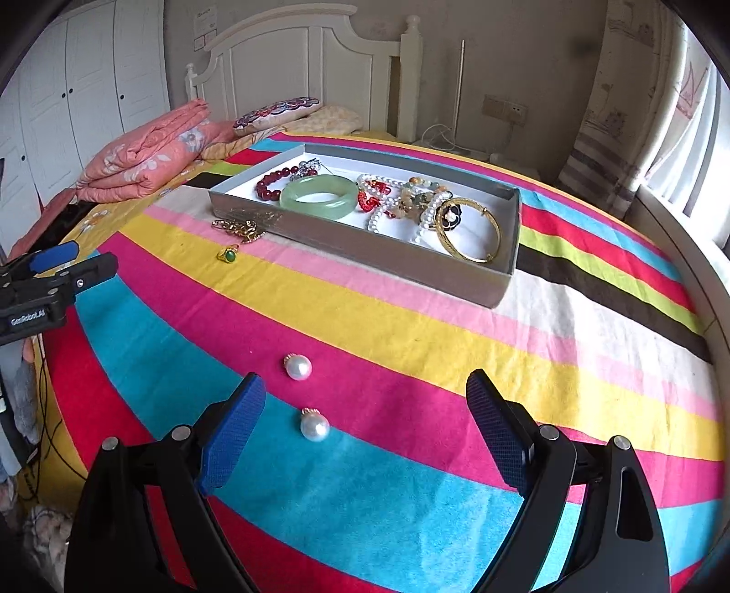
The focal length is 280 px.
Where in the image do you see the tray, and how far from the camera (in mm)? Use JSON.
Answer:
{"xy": [410, 268], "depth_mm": 192}

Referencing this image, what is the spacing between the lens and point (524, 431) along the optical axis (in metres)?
0.068

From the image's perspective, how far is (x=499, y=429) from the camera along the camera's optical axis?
7.7 centimetres

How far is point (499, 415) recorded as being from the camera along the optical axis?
79mm

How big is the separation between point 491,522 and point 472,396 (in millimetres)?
69

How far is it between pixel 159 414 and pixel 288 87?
4.820 ft

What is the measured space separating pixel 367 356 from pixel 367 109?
120.6 cm

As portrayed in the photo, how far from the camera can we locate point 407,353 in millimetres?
160

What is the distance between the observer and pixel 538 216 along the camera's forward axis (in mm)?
286

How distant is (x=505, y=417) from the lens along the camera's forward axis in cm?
7.6

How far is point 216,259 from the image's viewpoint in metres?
0.218

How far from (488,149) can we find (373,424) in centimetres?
115.7

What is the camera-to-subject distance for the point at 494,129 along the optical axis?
2.861 feet

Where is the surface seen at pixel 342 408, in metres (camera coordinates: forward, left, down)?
(0.137, 0.012, 0.055)

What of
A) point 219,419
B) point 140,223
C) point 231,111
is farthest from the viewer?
point 231,111

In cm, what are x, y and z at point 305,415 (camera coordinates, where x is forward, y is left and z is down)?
(12.4, 2.9, 5.4)

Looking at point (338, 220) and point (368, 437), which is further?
point (338, 220)

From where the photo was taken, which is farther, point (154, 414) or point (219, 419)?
point (154, 414)

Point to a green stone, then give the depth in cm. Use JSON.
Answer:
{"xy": [229, 255], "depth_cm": 21.0}
